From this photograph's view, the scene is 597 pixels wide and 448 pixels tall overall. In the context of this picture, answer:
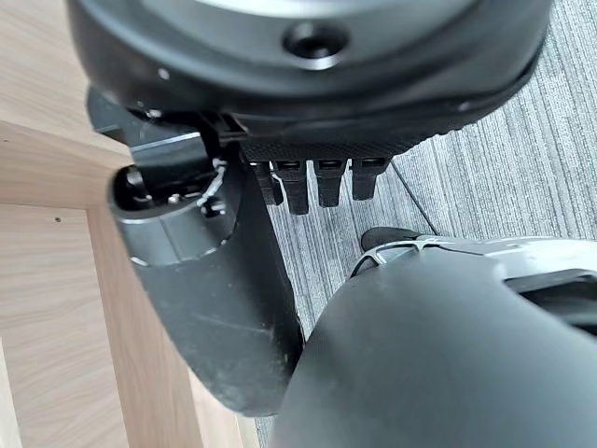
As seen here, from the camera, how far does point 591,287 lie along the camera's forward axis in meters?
0.08

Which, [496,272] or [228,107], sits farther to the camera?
[496,272]

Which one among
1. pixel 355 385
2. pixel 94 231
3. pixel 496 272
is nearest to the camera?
pixel 355 385

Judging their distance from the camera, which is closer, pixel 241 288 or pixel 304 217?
pixel 241 288

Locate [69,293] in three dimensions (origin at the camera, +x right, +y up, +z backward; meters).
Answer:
(-0.402, -0.108, -0.492)

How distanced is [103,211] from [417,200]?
1.976 ft

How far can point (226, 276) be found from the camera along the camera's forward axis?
0.06 metres

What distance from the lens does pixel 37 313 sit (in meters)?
0.44

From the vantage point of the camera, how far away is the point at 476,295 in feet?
0.28

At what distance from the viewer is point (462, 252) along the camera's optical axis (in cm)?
10.7

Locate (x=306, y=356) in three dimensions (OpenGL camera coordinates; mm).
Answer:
(3, -40, -91)

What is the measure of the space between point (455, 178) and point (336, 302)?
1.629ft

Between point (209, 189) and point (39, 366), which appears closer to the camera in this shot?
point (209, 189)

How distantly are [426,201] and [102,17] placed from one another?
55.4 cm

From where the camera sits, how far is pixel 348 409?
0.07 m

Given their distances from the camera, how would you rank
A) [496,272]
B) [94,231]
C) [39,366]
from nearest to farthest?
[496,272] < [39,366] < [94,231]

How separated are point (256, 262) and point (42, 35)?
34.7 cm

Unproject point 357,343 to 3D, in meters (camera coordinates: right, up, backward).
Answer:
(0.018, -0.033, -0.084)

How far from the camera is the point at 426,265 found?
0.336 feet

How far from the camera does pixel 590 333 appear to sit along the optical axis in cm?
7.7

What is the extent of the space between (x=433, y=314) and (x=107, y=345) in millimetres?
631

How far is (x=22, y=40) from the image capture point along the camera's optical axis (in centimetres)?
24.5

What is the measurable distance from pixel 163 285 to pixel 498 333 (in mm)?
80
